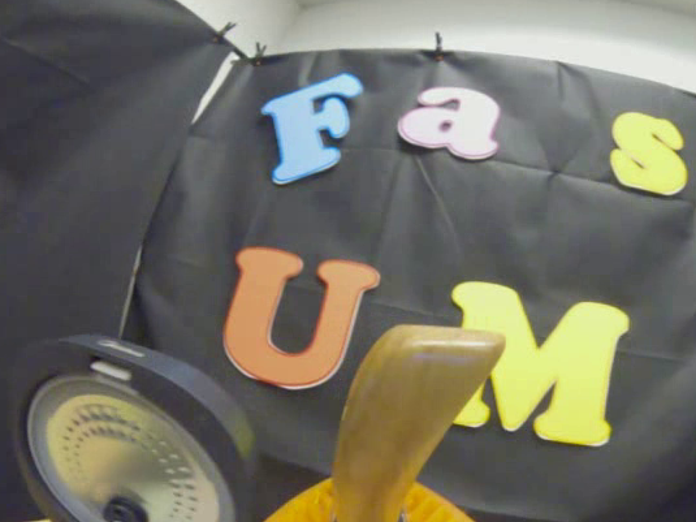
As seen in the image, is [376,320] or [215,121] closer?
[376,320]

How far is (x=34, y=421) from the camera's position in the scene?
22.2 centimetres

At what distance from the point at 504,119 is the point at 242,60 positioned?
84.0 cm

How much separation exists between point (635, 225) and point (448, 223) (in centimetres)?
42.3

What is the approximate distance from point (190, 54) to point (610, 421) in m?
1.455

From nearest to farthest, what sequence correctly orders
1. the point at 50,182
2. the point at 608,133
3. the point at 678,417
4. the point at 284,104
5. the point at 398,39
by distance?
the point at 678,417 < the point at 50,182 < the point at 608,133 < the point at 284,104 < the point at 398,39

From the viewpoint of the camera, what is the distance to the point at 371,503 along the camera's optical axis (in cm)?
8.4

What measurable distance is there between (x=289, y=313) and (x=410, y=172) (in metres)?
0.435

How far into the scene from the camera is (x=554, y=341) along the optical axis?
705 mm

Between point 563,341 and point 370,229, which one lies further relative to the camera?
point 370,229

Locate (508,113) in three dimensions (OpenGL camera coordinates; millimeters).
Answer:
(388, 426, -927)

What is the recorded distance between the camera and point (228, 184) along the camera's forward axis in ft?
3.242

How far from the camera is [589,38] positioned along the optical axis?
1479mm

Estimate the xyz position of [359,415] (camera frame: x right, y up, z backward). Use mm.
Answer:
(2, -39, -87)

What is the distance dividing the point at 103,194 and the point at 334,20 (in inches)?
78.93

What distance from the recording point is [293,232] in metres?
0.904

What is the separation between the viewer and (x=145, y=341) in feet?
2.795

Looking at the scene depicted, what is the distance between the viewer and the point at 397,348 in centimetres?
8.6

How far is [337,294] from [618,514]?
2.503 feet

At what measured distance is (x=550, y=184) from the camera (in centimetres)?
83.0

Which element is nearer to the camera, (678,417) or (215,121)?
(678,417)

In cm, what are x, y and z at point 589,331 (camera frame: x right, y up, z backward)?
(46.6, -14.0, -69.6)

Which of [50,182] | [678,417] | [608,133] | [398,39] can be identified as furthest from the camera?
[398,39]
